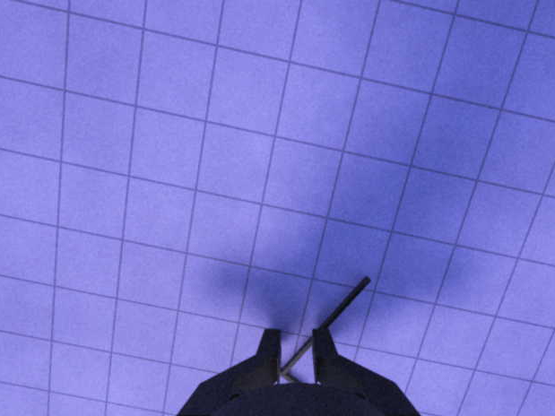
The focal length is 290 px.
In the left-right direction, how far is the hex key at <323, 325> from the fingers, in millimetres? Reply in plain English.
With respect to the gripper tips, the lateral displacement of the hex key at <323, 325> is 13 millimetres to the right.
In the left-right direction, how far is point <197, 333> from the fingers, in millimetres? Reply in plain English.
With respect to the gripper tips, the lateral displacement of point <197, 333> is 50 millimetres to the left.
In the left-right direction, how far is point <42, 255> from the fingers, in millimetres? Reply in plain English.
With respect to the gripper tips, the lateral displacement of point <42, 255> is 123 millimetres to the left.
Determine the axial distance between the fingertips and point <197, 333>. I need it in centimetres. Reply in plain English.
The forward offset of point <197, 333> from the gripper's fingertips along the gripper's pointing direction is 0.5 centimetres.
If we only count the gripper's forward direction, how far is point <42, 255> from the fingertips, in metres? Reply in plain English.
The axial distance from the jaws to point <42, 255> is 0.006 metres.
